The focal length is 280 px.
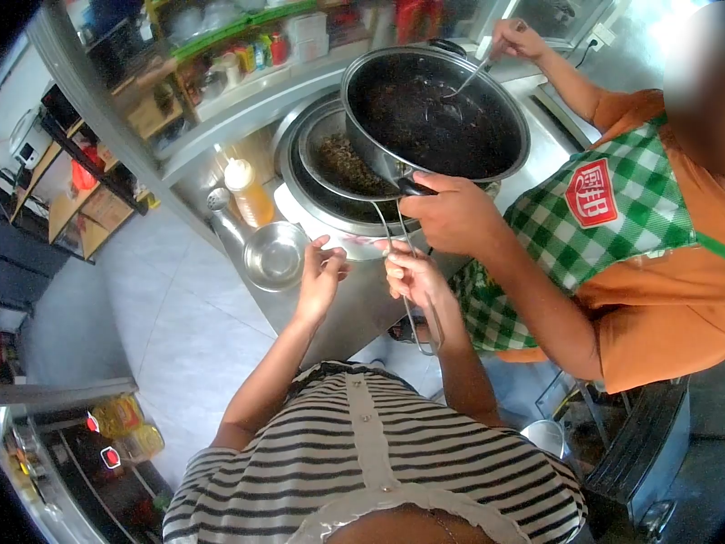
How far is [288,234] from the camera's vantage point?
61.1cm

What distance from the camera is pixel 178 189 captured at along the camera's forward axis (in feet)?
1.543

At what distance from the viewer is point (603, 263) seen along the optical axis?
26.6 cm

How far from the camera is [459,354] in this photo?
15.60 inches

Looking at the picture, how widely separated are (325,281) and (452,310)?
192mm

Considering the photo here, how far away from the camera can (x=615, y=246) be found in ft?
0.828

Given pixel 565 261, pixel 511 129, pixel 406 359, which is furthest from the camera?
pixel 406 359

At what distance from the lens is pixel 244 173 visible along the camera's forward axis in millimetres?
485

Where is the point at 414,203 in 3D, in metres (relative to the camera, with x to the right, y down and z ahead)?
(0.060, -0.079, 0.312)

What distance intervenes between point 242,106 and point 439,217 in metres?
0.424

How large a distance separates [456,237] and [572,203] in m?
0.227

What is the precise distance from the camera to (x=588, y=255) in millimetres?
295

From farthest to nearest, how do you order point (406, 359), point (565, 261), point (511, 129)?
point (406, 359) > point (511, 129) > point (565, 261)

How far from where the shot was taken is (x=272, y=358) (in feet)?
1.148

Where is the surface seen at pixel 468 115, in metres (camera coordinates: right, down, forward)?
(0.202, -0.306, 0.453)

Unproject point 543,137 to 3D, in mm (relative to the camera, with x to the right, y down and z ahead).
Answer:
(745, -562, 876)

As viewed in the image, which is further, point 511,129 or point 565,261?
point 511,129

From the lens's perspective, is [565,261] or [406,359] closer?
[565,261]

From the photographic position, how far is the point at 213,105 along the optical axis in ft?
3.568

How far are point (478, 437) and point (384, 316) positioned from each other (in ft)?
3.721

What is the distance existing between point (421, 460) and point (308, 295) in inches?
9.74

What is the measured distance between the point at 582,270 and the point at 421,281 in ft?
0.796
